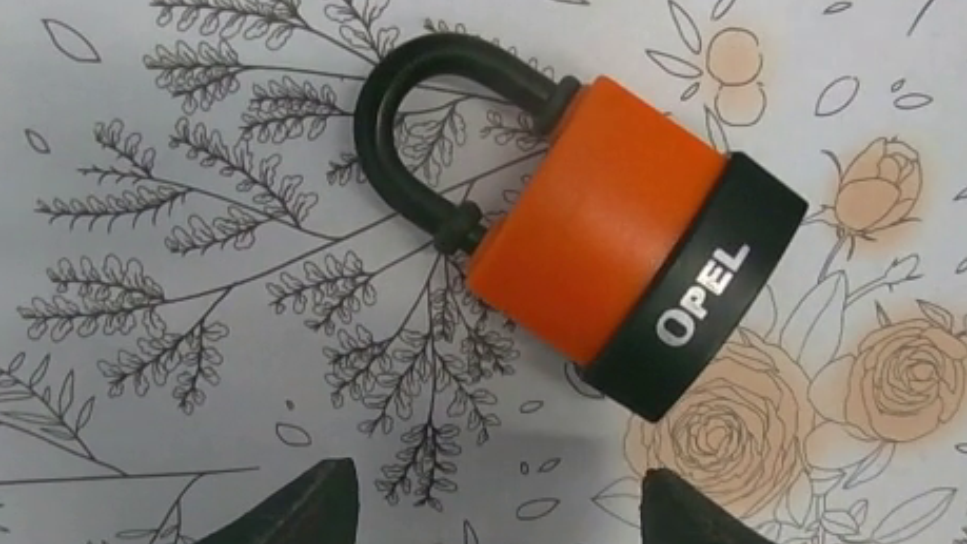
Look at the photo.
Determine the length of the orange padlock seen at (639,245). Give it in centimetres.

about 7.2 centimetres

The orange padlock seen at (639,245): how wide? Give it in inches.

about 1.6 inches

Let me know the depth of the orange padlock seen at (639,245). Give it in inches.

about 5.2 inches

